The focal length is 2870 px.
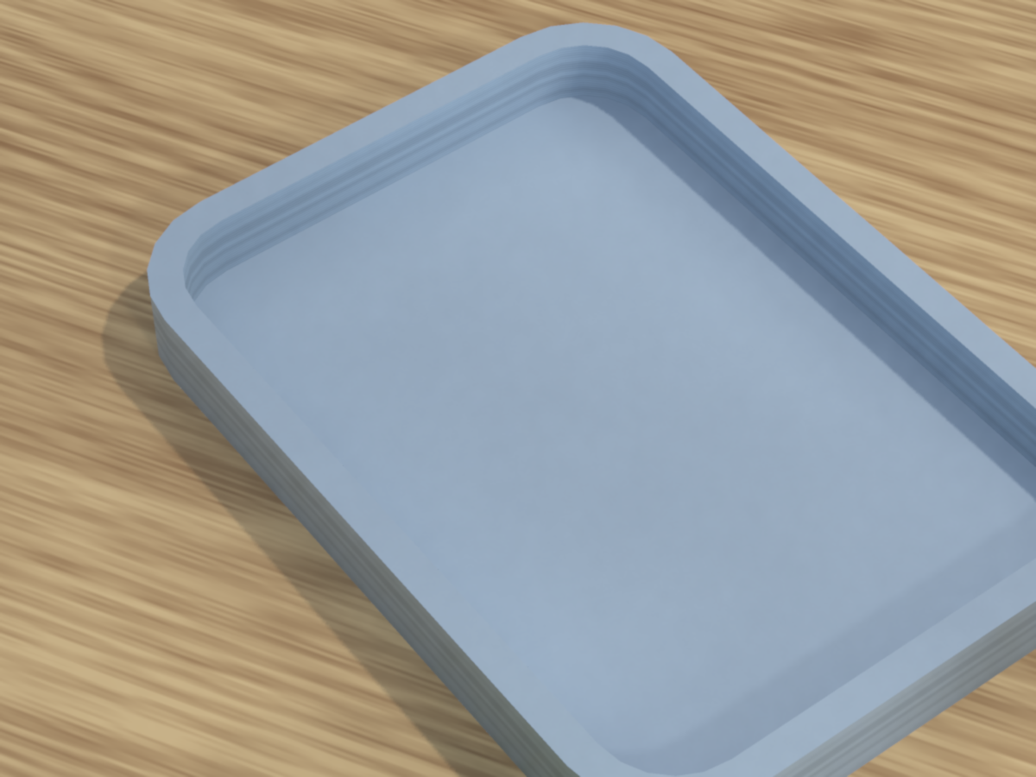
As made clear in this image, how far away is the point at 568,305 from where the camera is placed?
0.607m

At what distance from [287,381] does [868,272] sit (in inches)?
4.83

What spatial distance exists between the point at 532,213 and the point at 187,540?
11.1 centimetres

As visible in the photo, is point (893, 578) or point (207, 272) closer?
point (893, 578)

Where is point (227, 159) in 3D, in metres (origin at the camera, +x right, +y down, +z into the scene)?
(-0.065, -0.051, 0.639)

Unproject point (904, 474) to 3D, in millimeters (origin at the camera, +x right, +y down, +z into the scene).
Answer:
(78, 17, 577)

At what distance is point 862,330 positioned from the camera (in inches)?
23.72

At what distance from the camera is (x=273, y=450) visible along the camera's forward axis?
0.566 meters

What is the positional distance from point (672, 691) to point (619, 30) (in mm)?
168

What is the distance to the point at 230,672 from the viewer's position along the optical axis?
0.549m

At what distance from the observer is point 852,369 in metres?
0.595

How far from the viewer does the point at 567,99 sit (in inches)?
25.49

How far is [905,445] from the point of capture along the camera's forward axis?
1.910 feet

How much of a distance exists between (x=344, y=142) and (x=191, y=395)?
0.067m

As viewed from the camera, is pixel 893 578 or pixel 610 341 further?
pixel 610 341

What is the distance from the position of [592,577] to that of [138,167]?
15.2cm

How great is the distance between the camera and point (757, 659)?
0.548m

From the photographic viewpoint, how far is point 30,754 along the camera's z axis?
537 mm

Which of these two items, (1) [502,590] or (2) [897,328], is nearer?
(1) [502,590]

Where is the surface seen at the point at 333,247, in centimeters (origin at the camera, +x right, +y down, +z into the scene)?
(-4.0, -3.0, 61.8)
